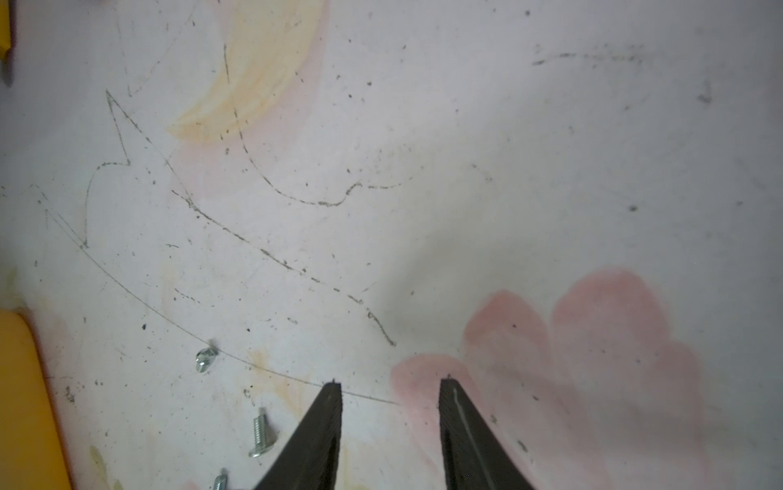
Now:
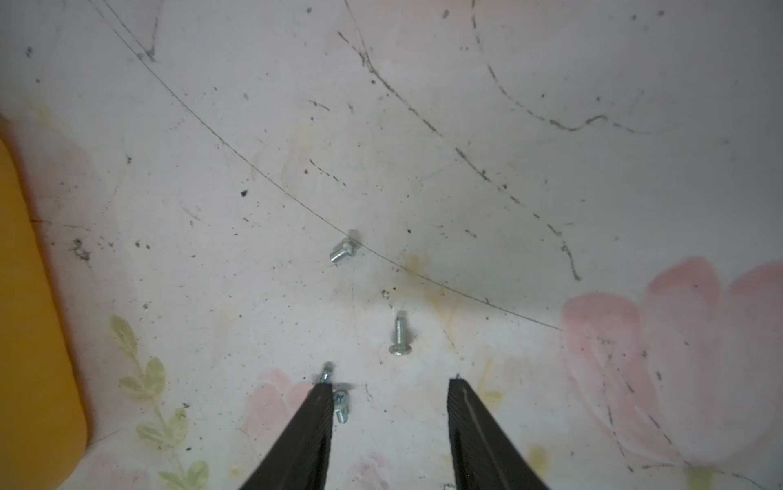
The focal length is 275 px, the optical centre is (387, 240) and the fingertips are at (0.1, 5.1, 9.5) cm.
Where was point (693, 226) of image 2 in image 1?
[482, 259]
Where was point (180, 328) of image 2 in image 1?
[127, 450]
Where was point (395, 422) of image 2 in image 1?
out of view
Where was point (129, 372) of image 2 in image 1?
out of view
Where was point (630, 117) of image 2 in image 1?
[379, 176]
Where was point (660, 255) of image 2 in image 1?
[462, 299]
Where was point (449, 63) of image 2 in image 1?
[238, 184]
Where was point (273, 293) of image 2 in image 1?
[175, 407]
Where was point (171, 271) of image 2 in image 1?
[116, 401]
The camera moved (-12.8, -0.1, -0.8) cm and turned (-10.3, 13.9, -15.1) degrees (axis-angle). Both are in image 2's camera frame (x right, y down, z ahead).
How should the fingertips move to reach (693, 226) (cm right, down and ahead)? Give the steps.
Same point in image 1: (482, 259)
Lens distortion: small
With the camera's turn undone = (482, 259) rotated by (10.3, -13.9, 15.1) degrees = (411, 224)
Parallax in x = 411 - 693 = -282 px
Pixels from centre = 411 - 387 = 24 px
Depth = (focal length * move right - pixels from centre * move ahead) / parallax = (275 * (-12.8) - 24 * (-0.8)) / (-282) = (-3520 - (-19.2)) / (-282) = -3500.8 / (-282) = 12.4 cm
Right of the camera = (x - centre x) * depth / focal length = (693 - 387) * 12.4 / 275 = 13.8 cm
Down from the camera = (y - centre y) * depth / focal length = (226 - 240) * 12.4 / 275 = -0.6 cm
Offset = (right, down, depth) - fingertips = (13.8, -0.6, 12.4) - (0.1, 5.1, 9.5) = (13.7, -5.7, 2.9) cm
Between the fingers? no
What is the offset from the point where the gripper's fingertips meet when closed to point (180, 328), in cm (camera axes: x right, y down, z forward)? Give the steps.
Same point in image 1: (127, 450)
Lens distortion: small
With the camera's turn undone = (127, 450) rotated by (10.3, -13.9, 15.1) degrees = (-53, 340)
Parallax in x = -53 - 180 = -233 px
Pixels from centre = -53 - 387 = -440 px
Depth = (focal length * move right - pixels from centre * move ahead) / parallax = (275 * (-12.8) - (-440) * (-0.8)) / (-233) = (-3520 - 352) / (-233) = -3872 / (-233) = 16.6 cm
Right of the camera ~ -12.5 cm
Down from the camera ~ 5.0 cm
Offset = (right, down, depth) - fingertips = (-12.5, 5.0, 16.6) - (0.1, 5.1, 9.5) = (-12.6, -0.1, 7.1) cm
Between the fingers? no
